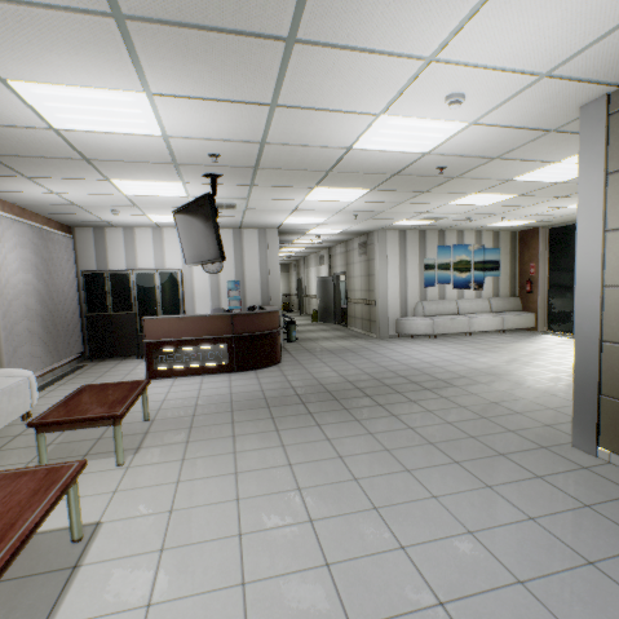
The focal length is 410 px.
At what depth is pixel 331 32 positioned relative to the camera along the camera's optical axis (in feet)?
8.82

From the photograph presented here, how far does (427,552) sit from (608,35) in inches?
141

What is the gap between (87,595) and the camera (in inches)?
95.1

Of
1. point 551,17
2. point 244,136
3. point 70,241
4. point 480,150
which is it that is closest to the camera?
point 551,17

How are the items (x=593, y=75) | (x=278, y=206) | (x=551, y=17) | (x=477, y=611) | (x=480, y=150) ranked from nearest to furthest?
(x=477, y=611) → (x=551, y=17) → (x=593, y=75) → (x=480, y=150) → (x=278, y=206)

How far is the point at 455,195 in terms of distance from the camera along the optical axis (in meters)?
7.61

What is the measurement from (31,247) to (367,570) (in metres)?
8.45

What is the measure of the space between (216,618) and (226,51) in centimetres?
343

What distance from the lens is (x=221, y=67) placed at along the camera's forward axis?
3.14 meters

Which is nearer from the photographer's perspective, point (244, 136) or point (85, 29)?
point (85, 29)

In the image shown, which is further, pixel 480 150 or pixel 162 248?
pixel 162 248

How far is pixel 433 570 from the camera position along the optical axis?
91.8 inches

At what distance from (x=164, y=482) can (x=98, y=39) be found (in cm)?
338

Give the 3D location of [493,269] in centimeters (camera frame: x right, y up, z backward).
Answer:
(609, 130, -1315)

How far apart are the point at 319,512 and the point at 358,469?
30.1 inches

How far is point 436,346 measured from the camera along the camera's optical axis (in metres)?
10.5

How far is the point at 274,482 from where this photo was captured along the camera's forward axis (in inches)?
142

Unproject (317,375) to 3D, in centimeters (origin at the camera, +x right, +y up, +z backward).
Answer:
(18, -127, -782)

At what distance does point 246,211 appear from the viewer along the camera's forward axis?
895 centimetres

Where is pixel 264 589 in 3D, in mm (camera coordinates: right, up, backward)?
(-246, -1592, -2315)

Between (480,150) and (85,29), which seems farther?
(480,150)

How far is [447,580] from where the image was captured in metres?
2.24

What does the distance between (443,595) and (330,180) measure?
5544 mm
